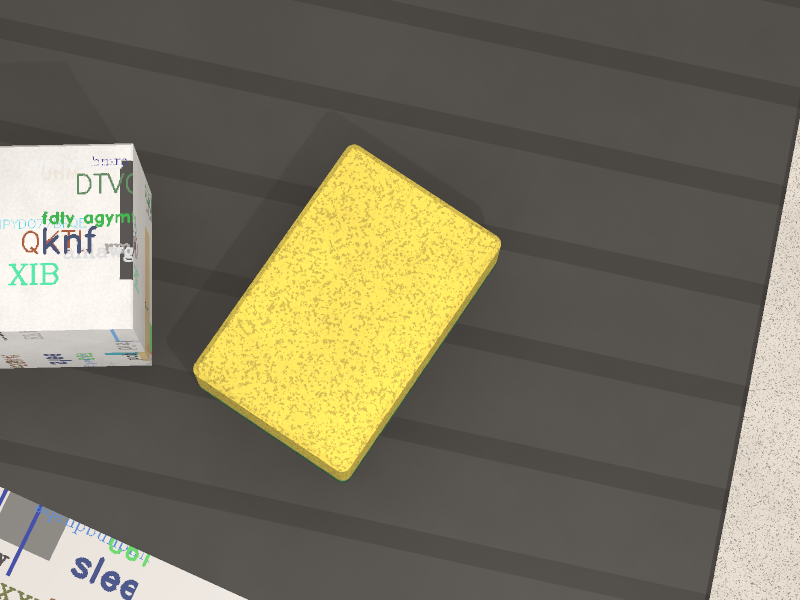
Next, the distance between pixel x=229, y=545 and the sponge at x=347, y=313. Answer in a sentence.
The segment joining pixel x=229, y=545 and the sponge at x=347, y=313 has a length of 9.9 centimeters.
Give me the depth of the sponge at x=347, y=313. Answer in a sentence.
Seen from the camera, the sponge at x=347, y=313 lies at a depth of 82.1 centimeters.
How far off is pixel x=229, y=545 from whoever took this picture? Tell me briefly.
Judging by eye, pixel x=229, y=545 is 83.7 centimeters from the camera.
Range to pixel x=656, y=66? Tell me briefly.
Looking through the camera, pixel x=656, y=66 is about 87.8 centimeters away.
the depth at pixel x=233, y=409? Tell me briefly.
Looking through the camera, pixel x=233, y=409 is about 84.2 centimeters away.
